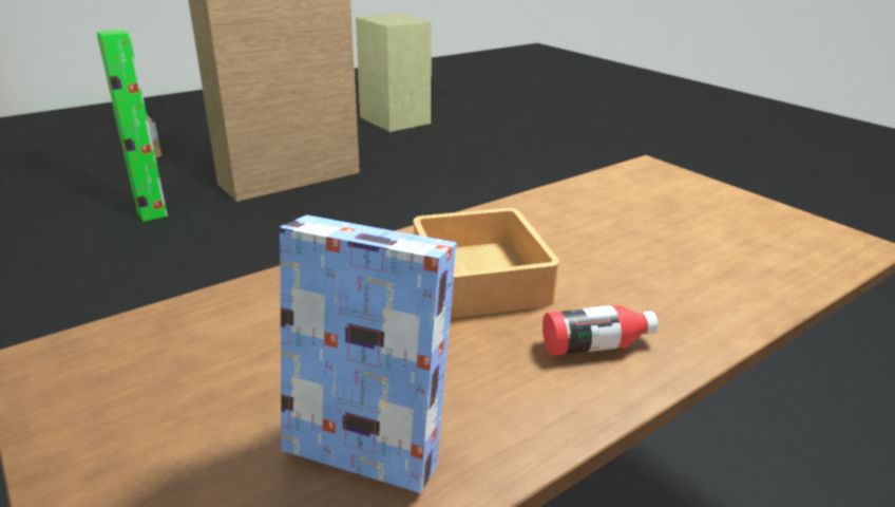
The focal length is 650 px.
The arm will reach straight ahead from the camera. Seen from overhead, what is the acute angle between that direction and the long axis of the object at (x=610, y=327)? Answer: ~78 degrees.
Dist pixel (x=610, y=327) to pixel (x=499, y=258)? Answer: ~0.277 m.
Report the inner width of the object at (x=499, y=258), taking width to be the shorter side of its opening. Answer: ~0.162 m.
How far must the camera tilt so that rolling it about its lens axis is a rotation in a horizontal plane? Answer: ~62 degrees.
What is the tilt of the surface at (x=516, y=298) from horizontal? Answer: ~90 degrees.
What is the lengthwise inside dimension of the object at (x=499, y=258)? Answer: ~0.182 m.
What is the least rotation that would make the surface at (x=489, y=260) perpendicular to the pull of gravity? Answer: ~0 degrees.
